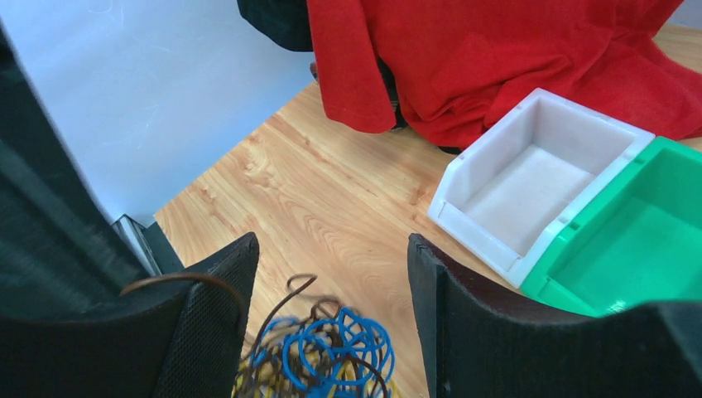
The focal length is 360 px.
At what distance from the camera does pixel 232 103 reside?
1.997 feet

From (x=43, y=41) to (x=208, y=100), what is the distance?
0.211 meters

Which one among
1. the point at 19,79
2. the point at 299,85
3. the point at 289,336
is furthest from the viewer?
the point at 299,85

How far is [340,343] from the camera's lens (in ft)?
1.220

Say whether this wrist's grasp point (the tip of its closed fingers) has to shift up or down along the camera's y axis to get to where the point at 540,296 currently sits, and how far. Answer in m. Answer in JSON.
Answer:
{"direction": "down", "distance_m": 0.069}

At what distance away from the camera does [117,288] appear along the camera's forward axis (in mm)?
89

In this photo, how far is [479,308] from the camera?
2.87 inches

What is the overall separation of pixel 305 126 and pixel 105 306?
536 millimetres

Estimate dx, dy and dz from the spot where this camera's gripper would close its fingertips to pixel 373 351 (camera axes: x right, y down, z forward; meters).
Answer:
(0.032, 0.136, 0.208)

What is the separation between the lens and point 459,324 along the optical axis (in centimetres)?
8.1

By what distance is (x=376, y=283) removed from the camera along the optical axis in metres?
0.404

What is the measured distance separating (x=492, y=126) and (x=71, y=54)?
20.36 inches

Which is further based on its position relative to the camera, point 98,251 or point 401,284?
point 401,284

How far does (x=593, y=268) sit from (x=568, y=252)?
0.057 meters

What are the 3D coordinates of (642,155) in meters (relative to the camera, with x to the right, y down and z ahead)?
(0.262, -0.037, 0.312)

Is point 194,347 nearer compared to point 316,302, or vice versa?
point 194,347

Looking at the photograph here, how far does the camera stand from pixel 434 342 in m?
0.103

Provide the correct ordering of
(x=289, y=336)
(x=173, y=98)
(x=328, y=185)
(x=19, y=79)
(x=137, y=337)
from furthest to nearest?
1. (x=173, y=98)
2. (x=328, y=185)
3. (x=289, y=336)
4. (x=19, y=79)
5. (x=137, y=337)

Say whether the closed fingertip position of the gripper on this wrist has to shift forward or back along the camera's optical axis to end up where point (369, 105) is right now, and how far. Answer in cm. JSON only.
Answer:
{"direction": "forward", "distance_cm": 19.6}

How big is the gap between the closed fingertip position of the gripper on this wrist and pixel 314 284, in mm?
291

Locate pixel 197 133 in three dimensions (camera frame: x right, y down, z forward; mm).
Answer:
(-253, -106, 598)

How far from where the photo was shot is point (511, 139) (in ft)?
1.308

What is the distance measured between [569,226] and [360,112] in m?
0.211

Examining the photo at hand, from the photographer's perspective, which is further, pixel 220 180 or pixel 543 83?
pixel 220 180

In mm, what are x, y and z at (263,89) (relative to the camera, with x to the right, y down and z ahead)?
(-149, -189, 630)

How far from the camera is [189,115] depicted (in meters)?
0.576

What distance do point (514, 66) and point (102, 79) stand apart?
0.535m
